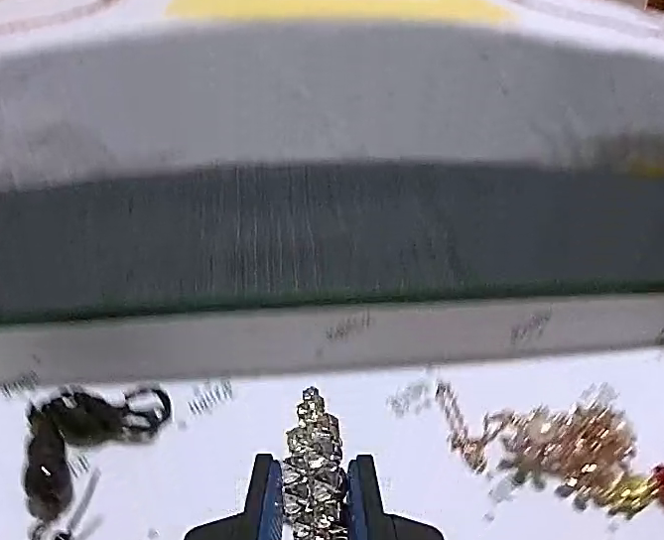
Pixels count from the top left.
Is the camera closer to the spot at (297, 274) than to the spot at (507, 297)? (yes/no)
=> No.
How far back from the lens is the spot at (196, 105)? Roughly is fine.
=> ~39 cm.
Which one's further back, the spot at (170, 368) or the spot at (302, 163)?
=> The spot at (302, 163).
